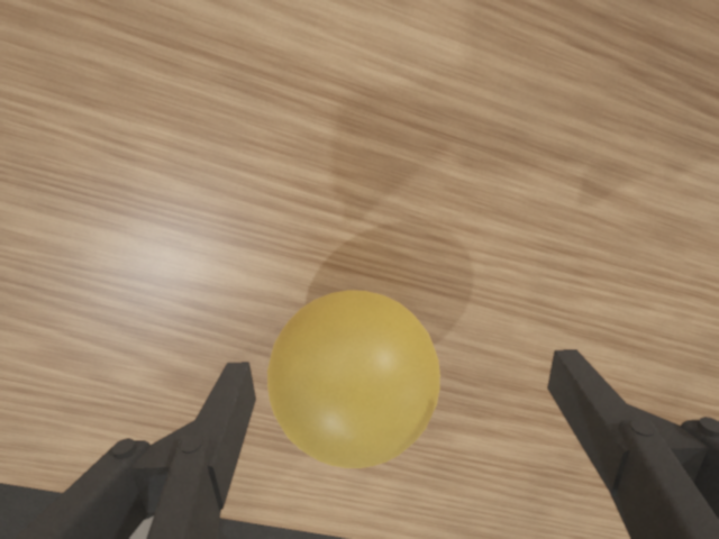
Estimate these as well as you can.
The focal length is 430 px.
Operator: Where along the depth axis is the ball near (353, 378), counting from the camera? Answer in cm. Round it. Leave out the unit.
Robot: 14
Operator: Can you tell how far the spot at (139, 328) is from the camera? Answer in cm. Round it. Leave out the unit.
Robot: 20
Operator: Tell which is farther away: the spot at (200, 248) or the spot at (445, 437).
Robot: spot at (445, 437)
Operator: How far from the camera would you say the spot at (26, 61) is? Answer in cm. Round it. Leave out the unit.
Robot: 15
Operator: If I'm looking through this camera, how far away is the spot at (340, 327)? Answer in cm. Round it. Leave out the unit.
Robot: 15
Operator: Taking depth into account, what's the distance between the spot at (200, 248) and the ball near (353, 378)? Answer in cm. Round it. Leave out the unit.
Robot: 9
